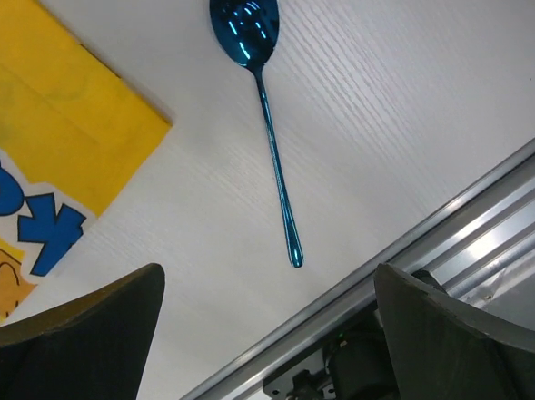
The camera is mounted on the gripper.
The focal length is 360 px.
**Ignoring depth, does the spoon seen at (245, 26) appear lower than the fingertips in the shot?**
No.

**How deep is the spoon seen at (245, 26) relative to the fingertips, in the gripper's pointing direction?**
135 mm or so.

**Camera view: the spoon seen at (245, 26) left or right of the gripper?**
Left, that's it.

